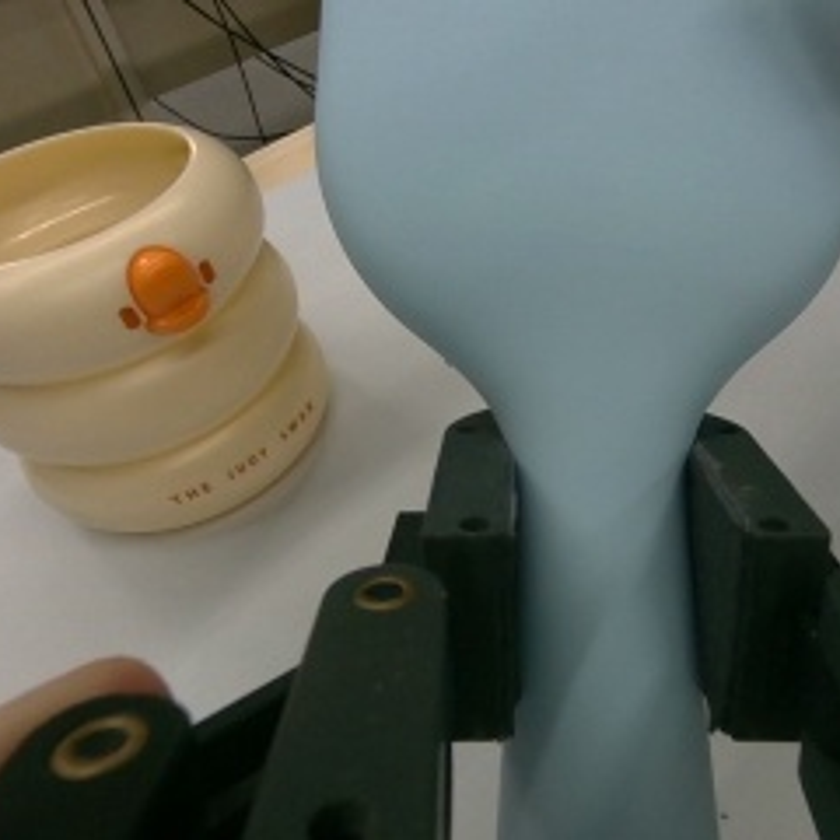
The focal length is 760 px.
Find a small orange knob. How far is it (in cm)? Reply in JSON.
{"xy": [166, 278], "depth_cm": 19.1}
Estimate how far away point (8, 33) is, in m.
1.321
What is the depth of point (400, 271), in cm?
8.5
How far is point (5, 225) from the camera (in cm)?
23.6
